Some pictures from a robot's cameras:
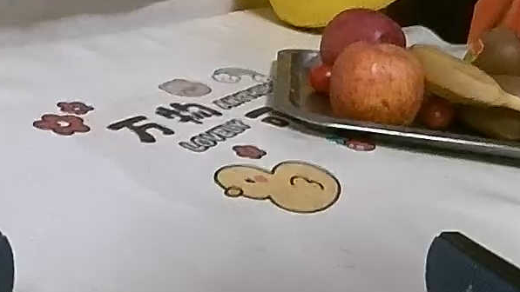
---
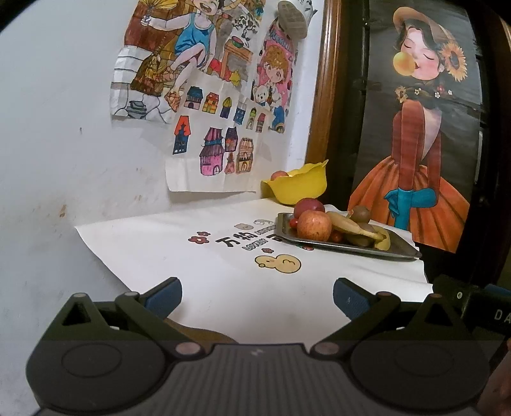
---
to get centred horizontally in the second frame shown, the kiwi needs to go left.
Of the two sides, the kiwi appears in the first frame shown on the right.
